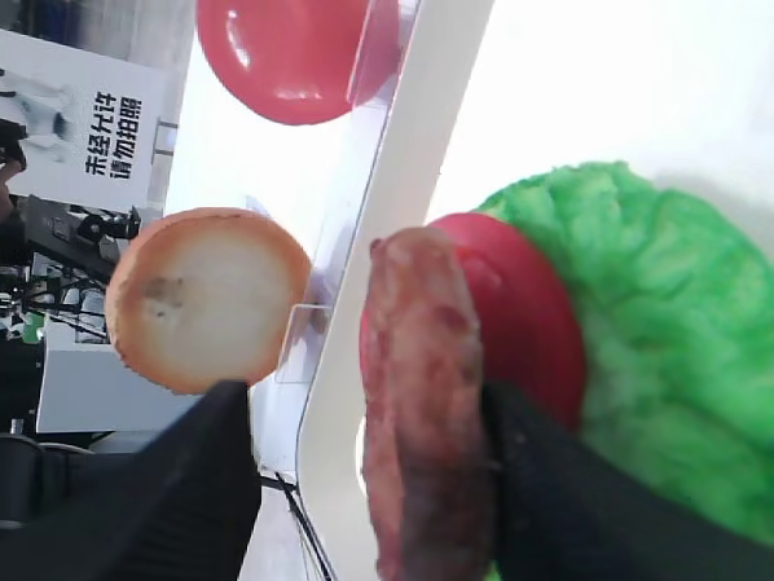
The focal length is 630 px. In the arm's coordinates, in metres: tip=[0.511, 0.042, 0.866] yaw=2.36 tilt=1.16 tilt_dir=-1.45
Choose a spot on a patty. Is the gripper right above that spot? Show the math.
Patty: at (426, 428)
Going straight down, the gripper lands at: (563, 424)
Error right in the image: about 0.019 m, ignoring height (the point only appears left of the landing spot because of the viewpoint)
Error up in the image: about -0.002 m
Image right, in the arm's axes = (cos(yaw), sin(yaw)) = (cos(2.36), sin(2.36)) = (-0.710, 0.704)
Image up, in the arm's axes = (-sin(yaw), cos(yaw)) = (-0.704, -0.710)
Move = error right * image right + error up * image up = 0.019 * (-0.710, 0.704) + (-0.002) * (-0.704, -0.710) = (-0.012, 0.015) m
New position = tip + move = (0.511, 0.042) + (-0.012, 0.015) = (0.499, 0.057) m
Distance to move = sqrt((-0.012)^2 + 0.015^2) = 0.019 m
Lined up (within 0.02 m)? 0.019 < 0.02, so yes
